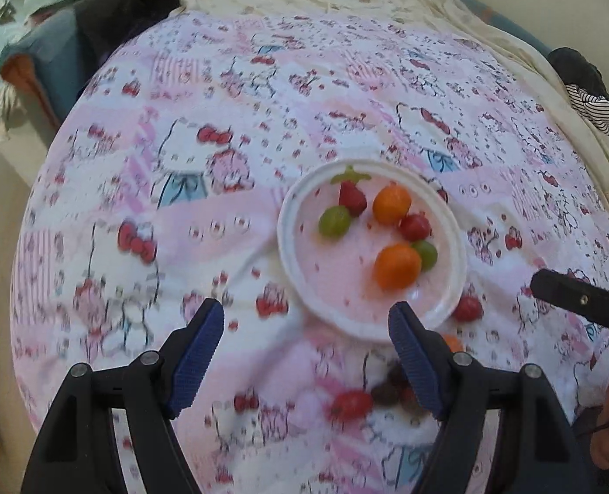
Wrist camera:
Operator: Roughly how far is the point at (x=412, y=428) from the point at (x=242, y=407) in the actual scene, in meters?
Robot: Estimated: 0.14 m.
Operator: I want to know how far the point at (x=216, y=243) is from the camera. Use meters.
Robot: The camera is 0.24 m from the point at (x=216, y=243).
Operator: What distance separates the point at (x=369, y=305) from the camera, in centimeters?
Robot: Estimated at 24 cm.
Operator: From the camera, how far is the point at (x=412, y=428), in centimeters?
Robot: It's about 18 cm away.
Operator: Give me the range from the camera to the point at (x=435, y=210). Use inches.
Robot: About 11 in from the camera.
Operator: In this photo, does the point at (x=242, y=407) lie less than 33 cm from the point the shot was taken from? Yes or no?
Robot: yes
